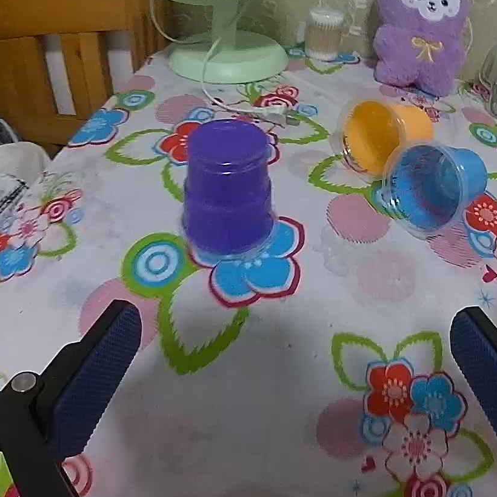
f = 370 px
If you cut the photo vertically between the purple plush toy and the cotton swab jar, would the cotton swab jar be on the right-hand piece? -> No
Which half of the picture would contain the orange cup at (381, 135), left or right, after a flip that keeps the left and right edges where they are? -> Right
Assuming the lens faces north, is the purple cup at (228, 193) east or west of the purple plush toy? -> West
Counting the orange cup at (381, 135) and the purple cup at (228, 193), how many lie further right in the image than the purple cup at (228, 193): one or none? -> One
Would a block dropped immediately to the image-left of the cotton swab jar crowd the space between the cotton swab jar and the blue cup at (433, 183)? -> No
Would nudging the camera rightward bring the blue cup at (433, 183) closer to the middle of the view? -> Yes
